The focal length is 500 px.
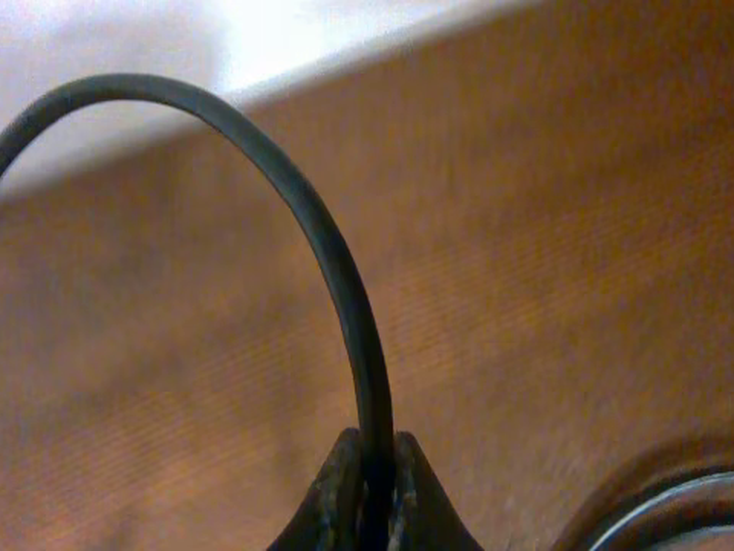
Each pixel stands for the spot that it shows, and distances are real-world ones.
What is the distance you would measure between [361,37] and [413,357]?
5.75 inches

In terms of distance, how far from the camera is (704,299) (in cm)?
17.8

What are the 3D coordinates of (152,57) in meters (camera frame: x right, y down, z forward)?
(-0.085, -0.086, 0.198)

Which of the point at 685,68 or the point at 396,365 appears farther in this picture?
the point at 685,68

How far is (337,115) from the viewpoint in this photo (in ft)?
0.710

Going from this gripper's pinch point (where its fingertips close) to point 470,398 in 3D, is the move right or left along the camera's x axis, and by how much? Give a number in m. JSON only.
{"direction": "right", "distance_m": 0.033}

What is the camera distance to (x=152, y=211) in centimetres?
20.8

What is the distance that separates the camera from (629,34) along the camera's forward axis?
0.220 meters

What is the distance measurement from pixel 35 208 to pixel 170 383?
0.328ft

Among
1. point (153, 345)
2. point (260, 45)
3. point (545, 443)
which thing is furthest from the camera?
point (260, 45)

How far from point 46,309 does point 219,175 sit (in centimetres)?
8.5

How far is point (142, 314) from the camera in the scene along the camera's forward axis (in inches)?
7.60

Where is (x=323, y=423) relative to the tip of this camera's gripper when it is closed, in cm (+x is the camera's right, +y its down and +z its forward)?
(-1.8, 1.7, 7.9)

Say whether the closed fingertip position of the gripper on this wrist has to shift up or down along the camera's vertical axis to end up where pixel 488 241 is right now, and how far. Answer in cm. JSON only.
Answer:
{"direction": "up", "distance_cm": 4.8}

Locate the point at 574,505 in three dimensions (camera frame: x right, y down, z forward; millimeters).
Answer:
(68, 75, 159)

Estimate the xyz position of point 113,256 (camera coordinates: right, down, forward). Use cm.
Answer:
(-10.1, -0.8, 20.2)

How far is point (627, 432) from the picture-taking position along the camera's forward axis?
16.5cm

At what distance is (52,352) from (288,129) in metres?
0.128

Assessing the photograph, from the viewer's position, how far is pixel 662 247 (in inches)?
7.31

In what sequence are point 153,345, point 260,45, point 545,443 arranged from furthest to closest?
point 260,45 > point 153,345 > point 545,443

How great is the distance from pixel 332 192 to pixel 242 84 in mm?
69

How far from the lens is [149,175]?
214 mm

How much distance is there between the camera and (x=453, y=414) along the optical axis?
172 millimetres

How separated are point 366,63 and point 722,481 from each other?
8.35 inches

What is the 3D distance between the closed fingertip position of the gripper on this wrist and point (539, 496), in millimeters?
93

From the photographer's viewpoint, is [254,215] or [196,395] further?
[254,215]
